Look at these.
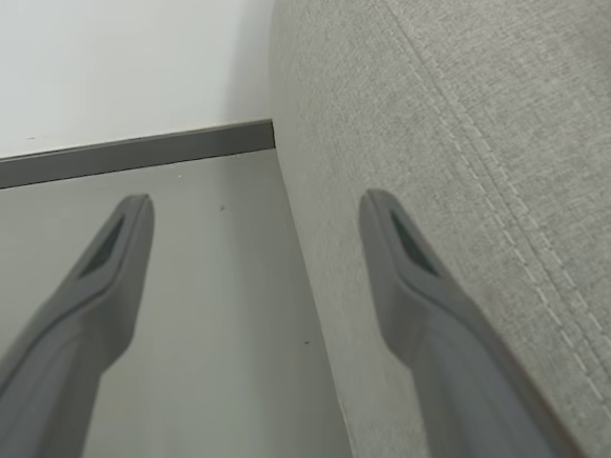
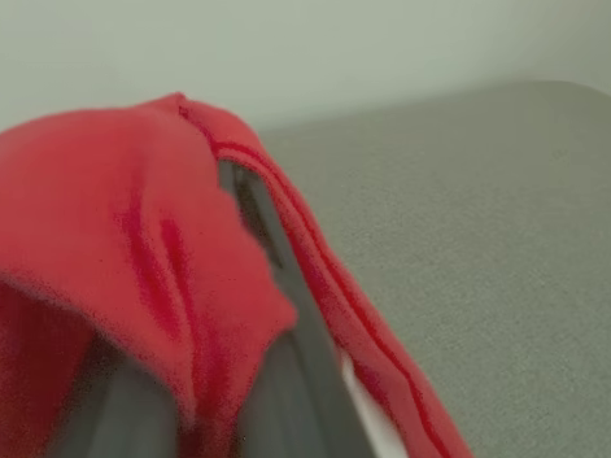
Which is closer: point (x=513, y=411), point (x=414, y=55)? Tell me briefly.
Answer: It's point (x=513, y=411).
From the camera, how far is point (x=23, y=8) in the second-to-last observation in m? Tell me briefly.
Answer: Around 0.402 m.
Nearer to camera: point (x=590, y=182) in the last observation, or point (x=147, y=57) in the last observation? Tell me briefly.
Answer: Point (x=147, y=57) in the last observation is the nearer one.
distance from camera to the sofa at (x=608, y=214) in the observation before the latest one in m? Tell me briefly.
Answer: 0.151 m or so.
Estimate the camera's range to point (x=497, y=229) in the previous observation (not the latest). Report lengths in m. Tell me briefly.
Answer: Roughly 0.167 m from the viewpoint.
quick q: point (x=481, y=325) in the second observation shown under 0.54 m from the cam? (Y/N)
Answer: Y.
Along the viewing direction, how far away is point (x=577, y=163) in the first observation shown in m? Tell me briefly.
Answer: It's about 0.160 m away.
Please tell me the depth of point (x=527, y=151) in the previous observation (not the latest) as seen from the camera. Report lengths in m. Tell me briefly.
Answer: About 0.169 m from the camera.
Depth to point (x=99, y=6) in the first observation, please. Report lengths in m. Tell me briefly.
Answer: The camera is 0.417 m from point (x=99, y=6) in the first observation.
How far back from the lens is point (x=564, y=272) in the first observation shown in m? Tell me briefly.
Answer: Around 0.150 m.
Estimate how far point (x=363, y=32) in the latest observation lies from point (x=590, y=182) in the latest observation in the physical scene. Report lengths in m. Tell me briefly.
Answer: Close to 0.222 m.
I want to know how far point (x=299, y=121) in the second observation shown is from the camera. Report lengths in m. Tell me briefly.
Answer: Estimated at 0.596 m.
